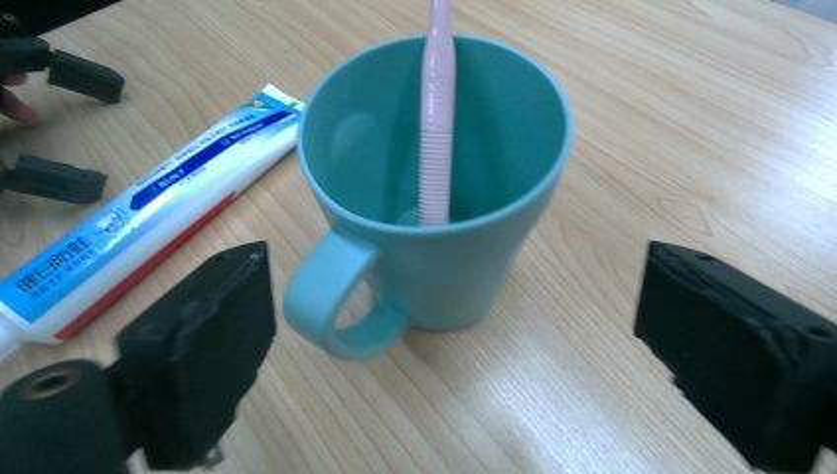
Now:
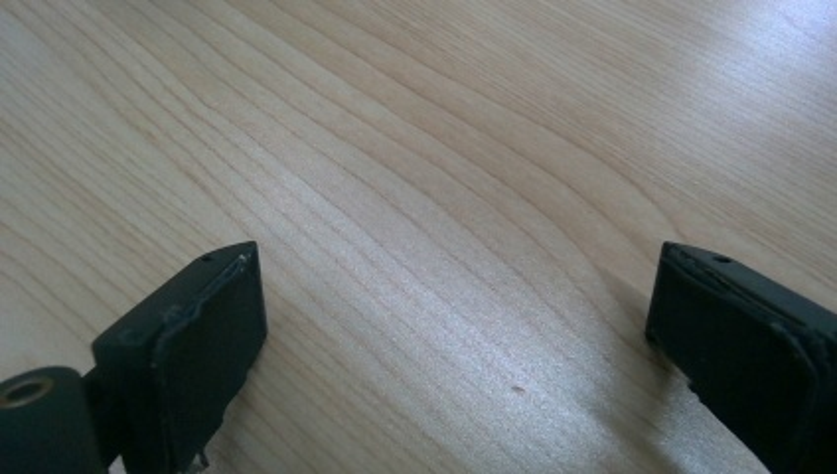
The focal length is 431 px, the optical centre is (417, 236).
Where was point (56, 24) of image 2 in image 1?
[268, 420]
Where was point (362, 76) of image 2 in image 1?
out of view
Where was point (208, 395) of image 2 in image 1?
on the gripper
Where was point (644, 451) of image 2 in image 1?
out of view
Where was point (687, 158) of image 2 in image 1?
out of view
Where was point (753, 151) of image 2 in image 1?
out of view
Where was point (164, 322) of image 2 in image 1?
on the gripper
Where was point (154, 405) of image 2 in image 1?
on the gripper
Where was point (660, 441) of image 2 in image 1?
out of view
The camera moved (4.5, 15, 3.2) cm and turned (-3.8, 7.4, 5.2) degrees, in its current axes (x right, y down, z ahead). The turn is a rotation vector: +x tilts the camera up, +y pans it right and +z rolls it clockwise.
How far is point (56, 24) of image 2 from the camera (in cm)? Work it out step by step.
In image 1: (268, 420)
Lens distortion: small
Corrected for the turn = (268, 420) rotated by (3.8, -7.4, -5.2) degrees = (225, 411)
Shift in y = 411 - 24 = 387 px
Pixels from centre = 411 - 236 = 175 px
Depth = (focal length * move down - pixels from centre * move ahead) / shift = (431 * 15 - 175 * 3.2) / 387 = (6465 - 560) / 387 = 5905 / 387 = 15.3 cm
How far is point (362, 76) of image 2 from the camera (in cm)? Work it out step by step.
In image 1: out of view, so can't triangulate
Depth by eye: about 13.7 cm
